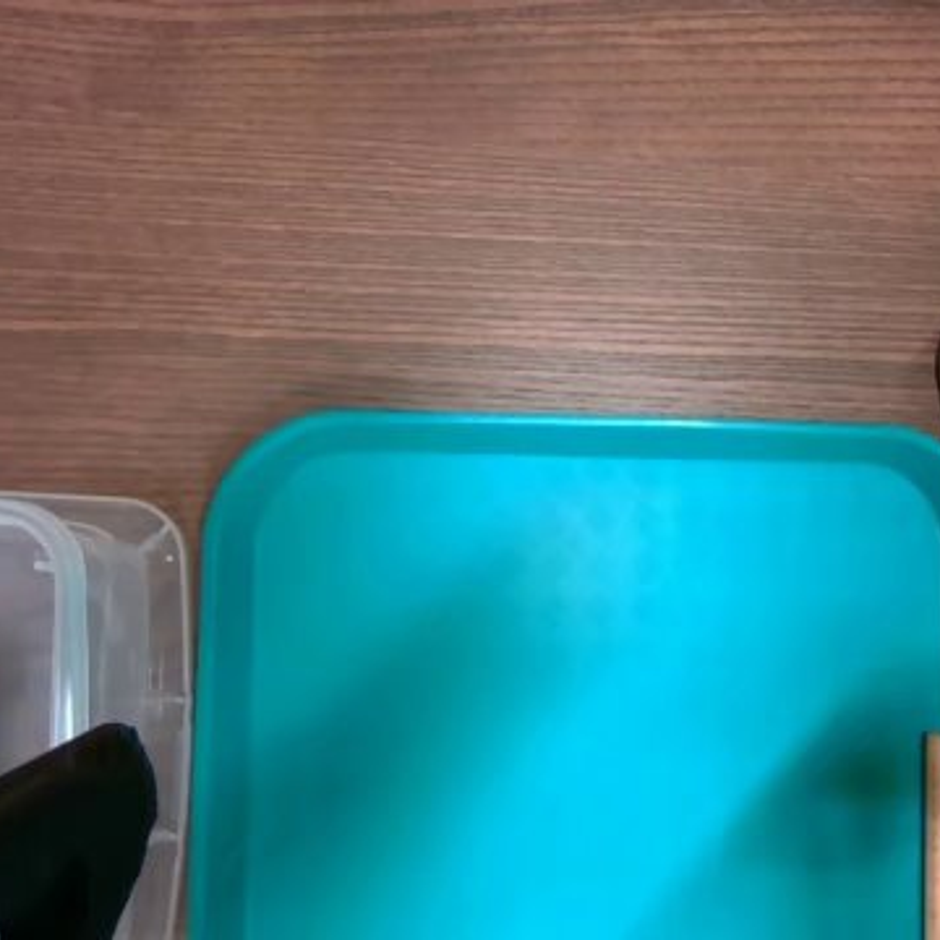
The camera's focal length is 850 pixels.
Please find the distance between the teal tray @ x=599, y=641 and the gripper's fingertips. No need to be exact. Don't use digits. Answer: Two hundred thirty millimetres.
